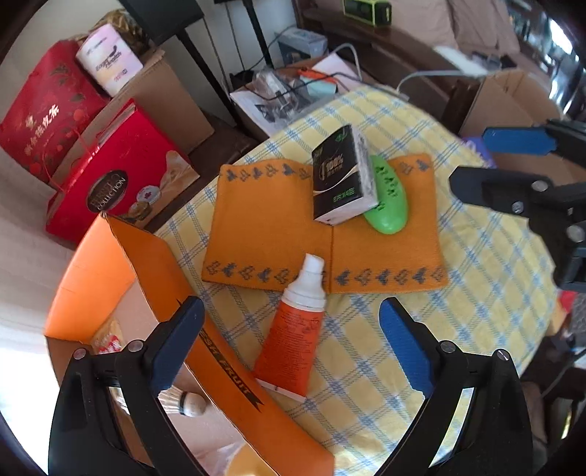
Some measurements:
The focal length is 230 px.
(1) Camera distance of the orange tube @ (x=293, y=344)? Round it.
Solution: It's 6 inches away.
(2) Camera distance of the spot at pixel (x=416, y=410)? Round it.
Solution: It's 5 inches away.
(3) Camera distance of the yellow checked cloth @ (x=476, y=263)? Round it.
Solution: It's 6 inches away.
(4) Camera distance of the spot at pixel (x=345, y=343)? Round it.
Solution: It's 7 inches away.
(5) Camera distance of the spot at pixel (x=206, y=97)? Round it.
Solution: It's 26 inches away.
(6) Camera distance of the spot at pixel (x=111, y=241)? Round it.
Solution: It's 7 inches away.
